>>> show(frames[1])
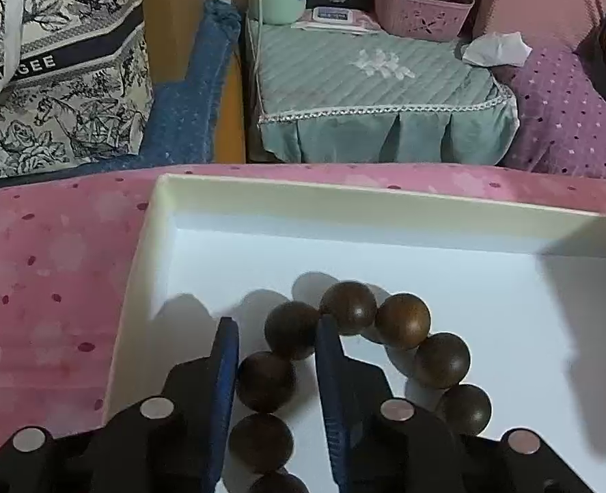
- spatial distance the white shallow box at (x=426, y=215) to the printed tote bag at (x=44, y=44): 421mm
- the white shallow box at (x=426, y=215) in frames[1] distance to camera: 146mm
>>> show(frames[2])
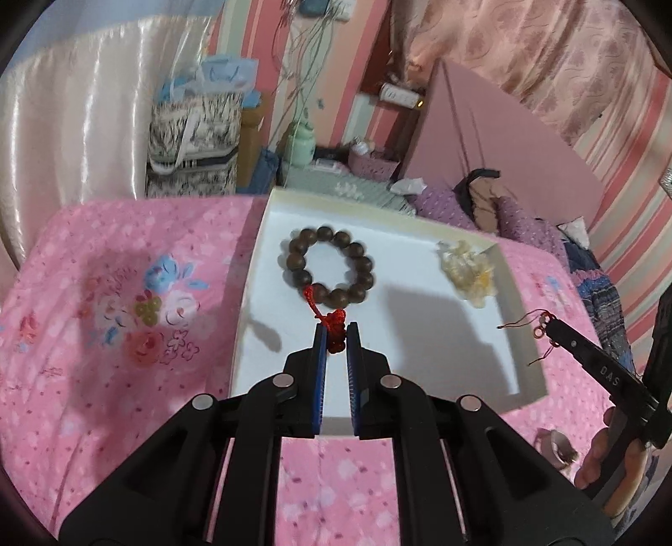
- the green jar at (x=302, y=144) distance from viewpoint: 862mm
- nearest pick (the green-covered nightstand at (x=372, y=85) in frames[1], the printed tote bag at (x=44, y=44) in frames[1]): the printed tote bag
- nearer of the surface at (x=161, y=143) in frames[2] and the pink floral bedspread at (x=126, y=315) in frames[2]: the pink floral bedspread at (x=126, y=315) in frames[2]
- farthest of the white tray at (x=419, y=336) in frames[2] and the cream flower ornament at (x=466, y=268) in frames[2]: the cream flower ornament
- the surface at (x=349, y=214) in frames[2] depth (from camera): 301mm
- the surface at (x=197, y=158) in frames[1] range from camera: 547mm
